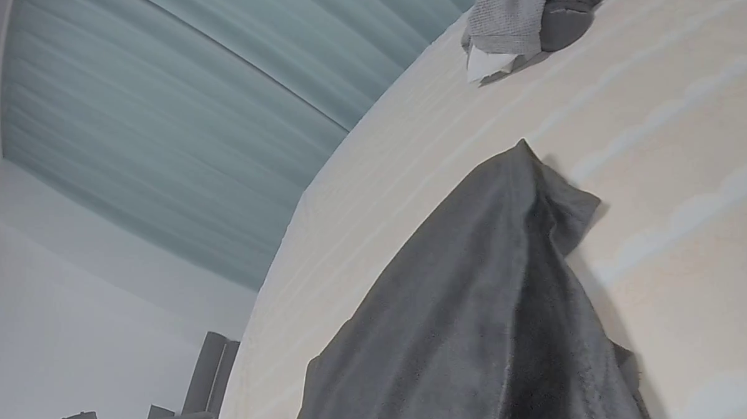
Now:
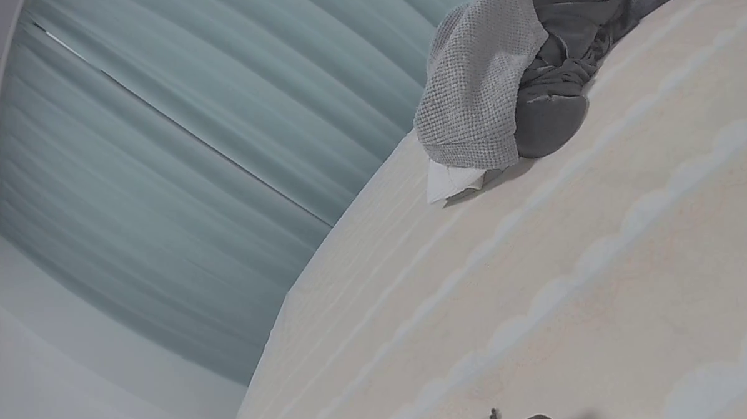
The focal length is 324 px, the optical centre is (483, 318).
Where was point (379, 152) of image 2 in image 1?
[401, 59]
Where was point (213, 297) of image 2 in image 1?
[228, 201]
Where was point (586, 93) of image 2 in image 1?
[593, 11]
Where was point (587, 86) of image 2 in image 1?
[595, 7]
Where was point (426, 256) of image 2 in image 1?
[464, 117]
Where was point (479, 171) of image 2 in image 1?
[511, 56]
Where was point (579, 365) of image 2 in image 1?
[566, 139]
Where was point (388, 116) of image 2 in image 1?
[415, 27]
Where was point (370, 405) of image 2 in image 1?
[419, 207]
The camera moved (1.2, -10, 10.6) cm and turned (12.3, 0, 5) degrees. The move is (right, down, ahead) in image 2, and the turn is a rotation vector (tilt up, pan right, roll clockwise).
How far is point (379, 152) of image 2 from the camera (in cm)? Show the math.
Match in image 1: (401, 59)
Lens distortion: too large to triangulate
Depth by eye ≈ 131.9 cm
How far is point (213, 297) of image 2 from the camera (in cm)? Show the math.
Match in image 1: (228, 201)
Lens distortion: too large to triangulate
Depth by eye ≈ 160.7 cm
